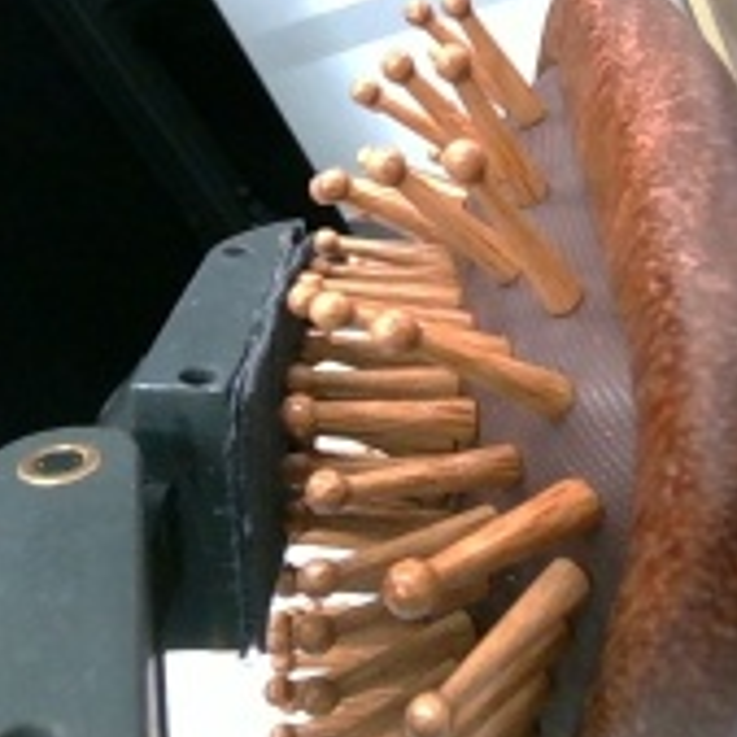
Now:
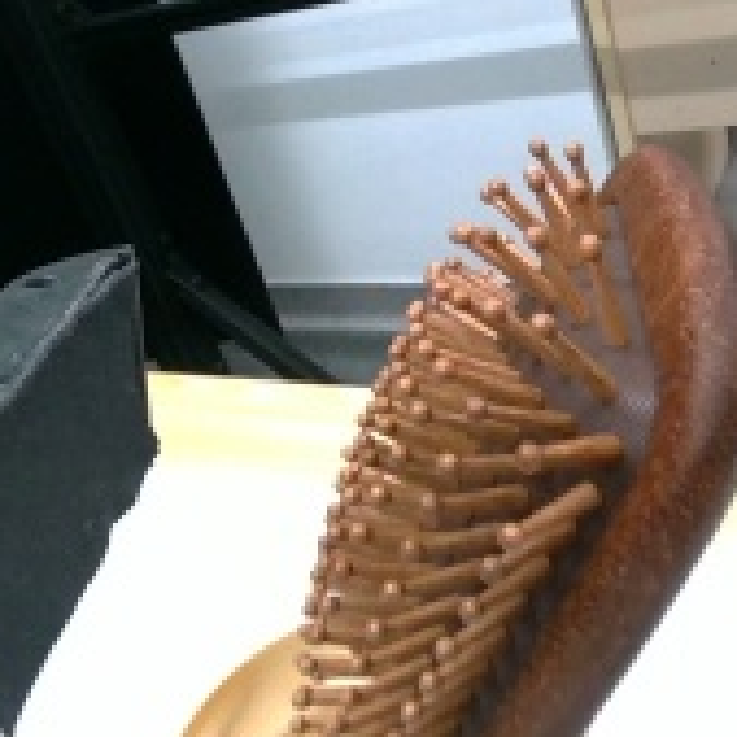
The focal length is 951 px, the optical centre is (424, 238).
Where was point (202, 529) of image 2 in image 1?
hidden
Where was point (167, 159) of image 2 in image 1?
[231, 111]
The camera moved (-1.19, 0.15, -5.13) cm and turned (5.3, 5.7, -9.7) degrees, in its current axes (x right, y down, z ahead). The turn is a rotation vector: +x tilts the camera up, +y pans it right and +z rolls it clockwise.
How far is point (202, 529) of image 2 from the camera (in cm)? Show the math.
In image 1: hidden, so can't triangulate
Estimated depth: about 42.6 cm
